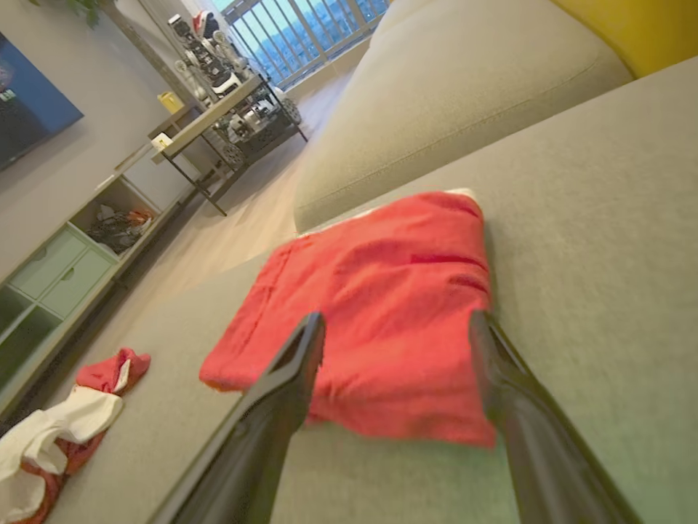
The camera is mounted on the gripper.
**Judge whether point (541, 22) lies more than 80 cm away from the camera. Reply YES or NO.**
NO

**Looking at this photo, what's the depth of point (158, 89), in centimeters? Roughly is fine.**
338 cm

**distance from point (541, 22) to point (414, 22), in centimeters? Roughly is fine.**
61 cm

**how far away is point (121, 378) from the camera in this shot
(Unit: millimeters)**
404 mm

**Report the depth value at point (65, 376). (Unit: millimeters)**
1926 mm

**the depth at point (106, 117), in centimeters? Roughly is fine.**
290 cm

